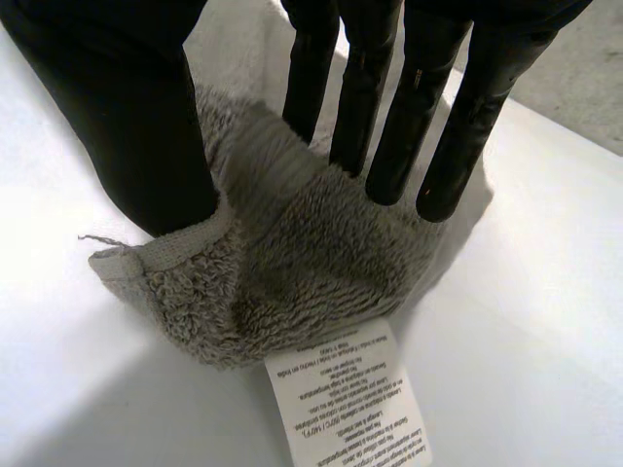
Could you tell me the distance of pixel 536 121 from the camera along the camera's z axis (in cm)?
57.1

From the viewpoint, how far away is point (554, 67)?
570mm

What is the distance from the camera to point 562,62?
1.849 ft

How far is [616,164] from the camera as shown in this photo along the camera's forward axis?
52.1 cm

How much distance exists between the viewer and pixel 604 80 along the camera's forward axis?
1.800 feet

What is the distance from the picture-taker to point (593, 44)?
538 millimetres

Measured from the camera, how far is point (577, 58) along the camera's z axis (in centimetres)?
55.3

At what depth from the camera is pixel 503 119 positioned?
0.540m

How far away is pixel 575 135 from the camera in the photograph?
1.886ft
